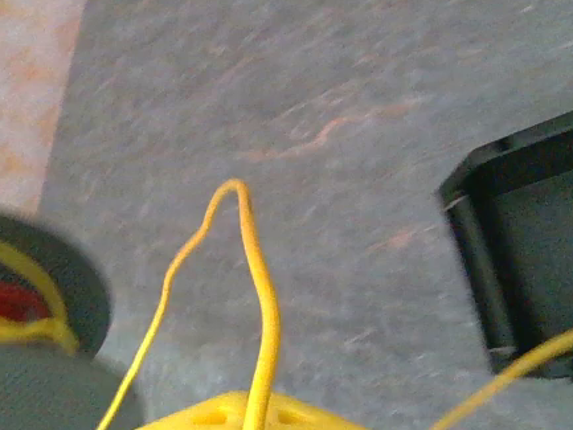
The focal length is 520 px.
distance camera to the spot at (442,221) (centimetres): 37
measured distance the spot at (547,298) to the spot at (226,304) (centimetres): 27
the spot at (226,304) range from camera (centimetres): 49
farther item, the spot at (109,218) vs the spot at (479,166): spot at (109,218)
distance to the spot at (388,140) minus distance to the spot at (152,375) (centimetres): -13
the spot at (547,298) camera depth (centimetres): 33
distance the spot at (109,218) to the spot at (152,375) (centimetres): 20
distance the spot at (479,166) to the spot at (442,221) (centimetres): 9
